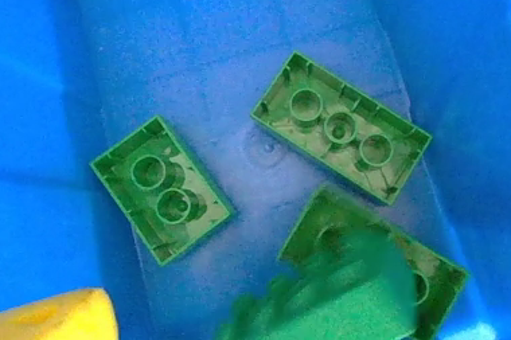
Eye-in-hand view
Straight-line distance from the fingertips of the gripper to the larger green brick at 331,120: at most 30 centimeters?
Yes.
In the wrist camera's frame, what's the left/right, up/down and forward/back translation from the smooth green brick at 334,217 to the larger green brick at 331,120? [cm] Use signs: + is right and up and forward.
(-0.1, 3.7, -0.2)
